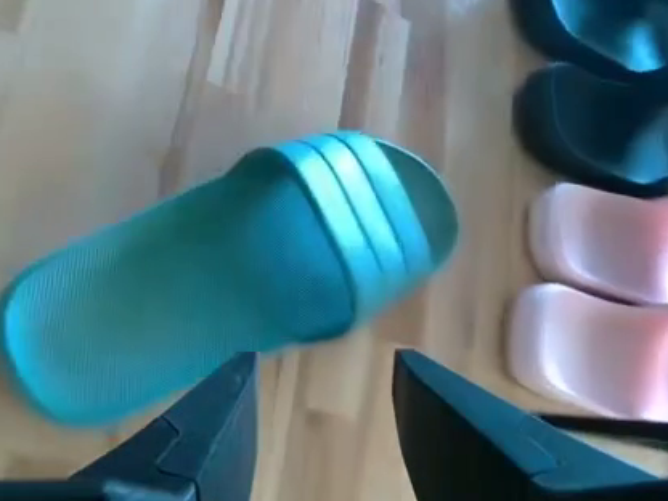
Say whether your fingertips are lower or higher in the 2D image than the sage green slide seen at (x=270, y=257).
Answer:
lower
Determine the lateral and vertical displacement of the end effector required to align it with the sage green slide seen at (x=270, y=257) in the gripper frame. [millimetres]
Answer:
17 millimetres to the left and 22 millimetres down
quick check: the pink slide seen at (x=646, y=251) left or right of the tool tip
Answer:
right
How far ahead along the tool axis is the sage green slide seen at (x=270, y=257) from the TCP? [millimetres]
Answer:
145 millimetres
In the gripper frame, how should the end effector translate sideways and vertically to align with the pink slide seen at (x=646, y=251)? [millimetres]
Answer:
294 millimetres to the right and 73 millimetres down
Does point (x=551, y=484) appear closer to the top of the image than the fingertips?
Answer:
no
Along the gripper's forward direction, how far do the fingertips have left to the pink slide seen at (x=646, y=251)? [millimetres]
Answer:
321 millimetres
